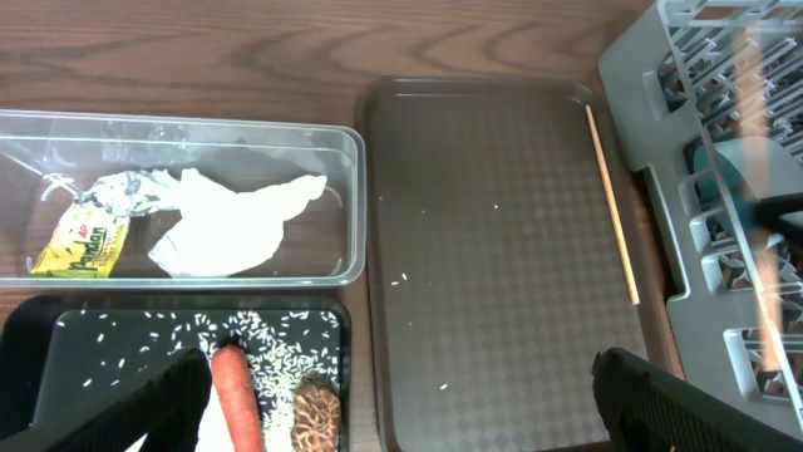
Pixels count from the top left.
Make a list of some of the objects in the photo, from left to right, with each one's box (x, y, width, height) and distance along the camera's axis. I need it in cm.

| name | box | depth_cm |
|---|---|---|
| clear plastic bin | [0, 109, 365, 180] | 35.6 |
| black tray | [0, 295, 350, 143] | 34.8 |
| yellow snack wrapper | [31, 203, 98, 76] | 33.2 |
| white crumpled tissue | [148, 168, 178, 109] | 37.9 |
| orange sausage | [211, 345, 54, 107] | 33.6 |
| black tray | [360, 80, 291, 372] | 42.0 |
| gray dish rack | [598, 0, 205, 438] | 40.7 |

